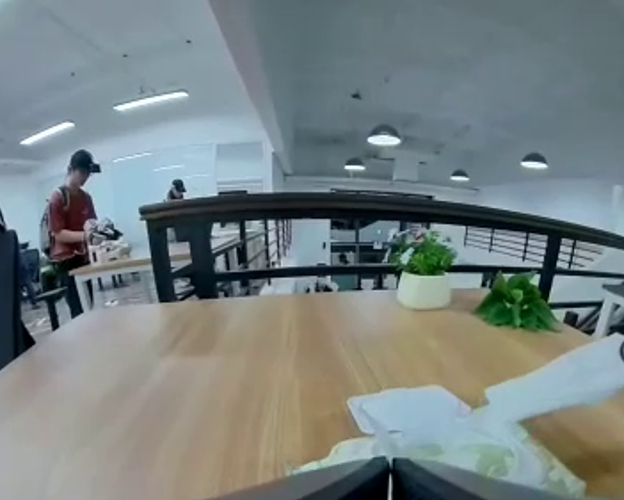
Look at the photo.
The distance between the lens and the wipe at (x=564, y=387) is 12.8cm.
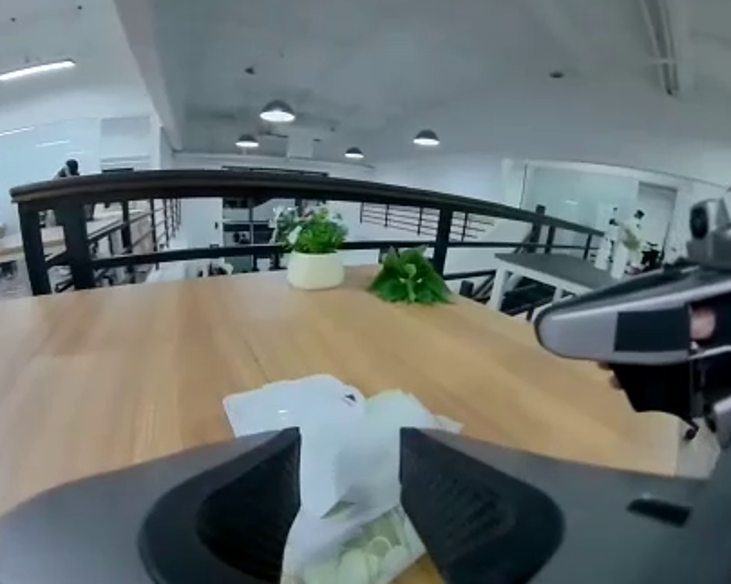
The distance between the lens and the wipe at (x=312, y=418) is 16.3cm.
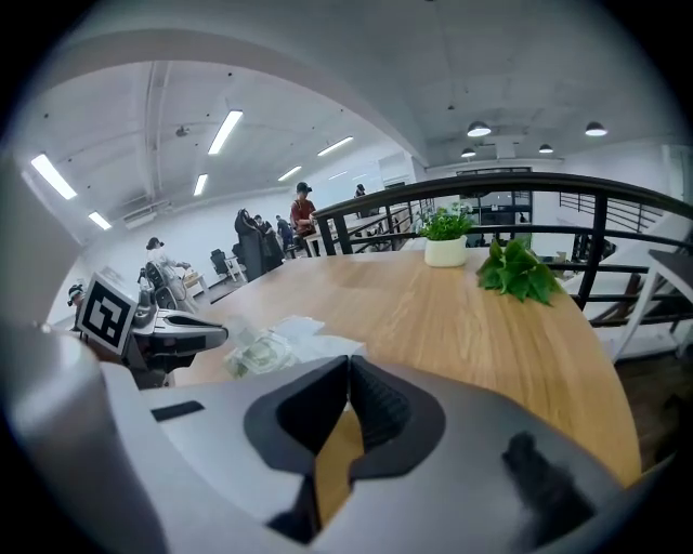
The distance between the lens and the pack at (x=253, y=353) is 19.9cm.
